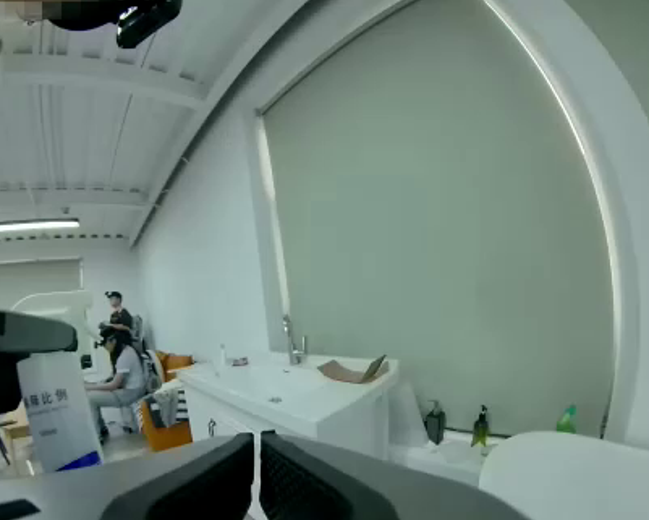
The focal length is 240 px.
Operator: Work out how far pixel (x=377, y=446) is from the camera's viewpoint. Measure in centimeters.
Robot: 83.2 centimeters
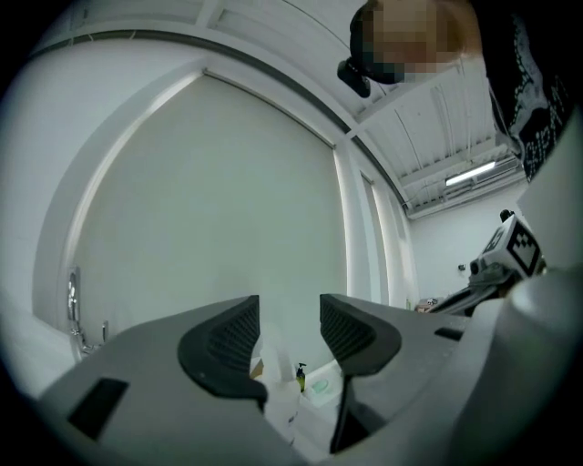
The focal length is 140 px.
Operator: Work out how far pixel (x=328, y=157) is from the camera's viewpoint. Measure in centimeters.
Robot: 137.1 centimeters
